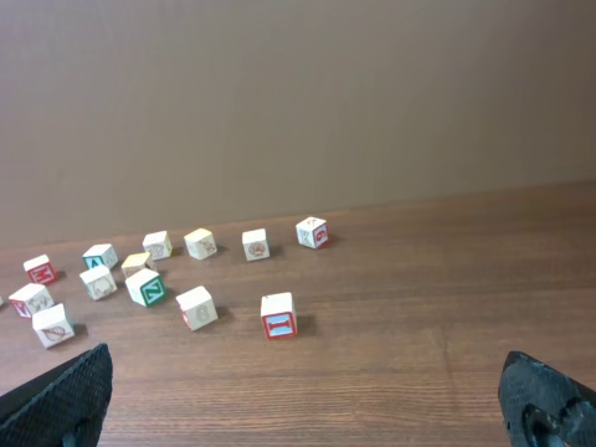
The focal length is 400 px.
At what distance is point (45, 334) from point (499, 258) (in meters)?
0.496

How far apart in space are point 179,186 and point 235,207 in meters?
0.094

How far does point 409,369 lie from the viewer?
12.75 inches

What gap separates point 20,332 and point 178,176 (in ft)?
0.956

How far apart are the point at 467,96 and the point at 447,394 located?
16.19 inches

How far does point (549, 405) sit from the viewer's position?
7.5 cm

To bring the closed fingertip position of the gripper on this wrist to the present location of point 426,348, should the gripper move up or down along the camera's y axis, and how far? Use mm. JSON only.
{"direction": "down", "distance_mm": 72}

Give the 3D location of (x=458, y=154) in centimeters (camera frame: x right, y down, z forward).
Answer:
(23.6, -10.1, 58.4)

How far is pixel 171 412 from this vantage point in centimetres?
32.7

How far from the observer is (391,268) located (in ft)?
1.501

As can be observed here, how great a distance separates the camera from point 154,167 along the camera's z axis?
2.071 ft

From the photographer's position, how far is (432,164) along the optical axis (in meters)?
0.593

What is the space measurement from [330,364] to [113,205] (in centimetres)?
48.7

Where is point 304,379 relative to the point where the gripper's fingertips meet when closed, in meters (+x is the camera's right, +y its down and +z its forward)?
(0.004, 0.095, 0.239)

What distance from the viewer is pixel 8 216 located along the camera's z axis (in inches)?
27.26

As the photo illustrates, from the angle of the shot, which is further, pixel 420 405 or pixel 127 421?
pixel 127 421

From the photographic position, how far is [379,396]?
0.306m

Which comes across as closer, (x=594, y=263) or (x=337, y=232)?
(x=594, y=263)

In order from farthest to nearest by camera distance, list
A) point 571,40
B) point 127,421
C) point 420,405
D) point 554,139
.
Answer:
point 554,139, point 571,40, point 127,421, point 420,405

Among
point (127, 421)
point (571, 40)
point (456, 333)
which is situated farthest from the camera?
point (571, 40)

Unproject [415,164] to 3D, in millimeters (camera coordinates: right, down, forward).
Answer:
(175, -88, 596)

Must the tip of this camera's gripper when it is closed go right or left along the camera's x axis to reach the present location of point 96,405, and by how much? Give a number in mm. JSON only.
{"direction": "left", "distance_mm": 46}

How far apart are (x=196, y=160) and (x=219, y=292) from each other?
238 mm

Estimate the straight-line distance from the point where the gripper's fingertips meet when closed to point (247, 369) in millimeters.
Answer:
280

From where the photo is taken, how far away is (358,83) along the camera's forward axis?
0.553 metres

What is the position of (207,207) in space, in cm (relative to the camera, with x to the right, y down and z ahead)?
(-14.5, -2.5, 65.5)

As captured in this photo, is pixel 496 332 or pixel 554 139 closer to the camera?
pixel 496 332
